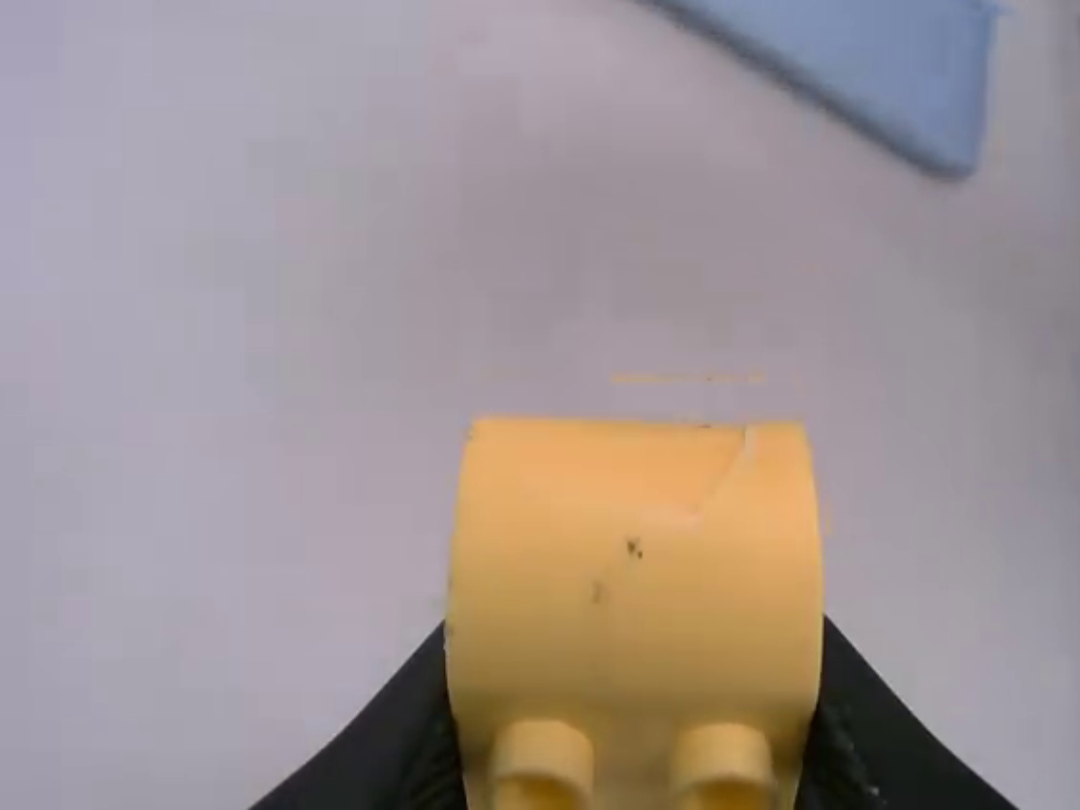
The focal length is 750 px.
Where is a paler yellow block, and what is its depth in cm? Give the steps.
Position in the image: (635, 610)
Endpoints: (448, 614), (820, 614)
Size in pixels = 820 - 448 = 372 px
Physical size ≈ 3.1 cm
Distance from the camera = focal length * physical size / size in pixels = 750 * 3.1 / 372 = 6.2 cm
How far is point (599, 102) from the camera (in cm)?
38.7
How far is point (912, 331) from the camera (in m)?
0.379
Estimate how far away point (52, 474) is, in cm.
20.5
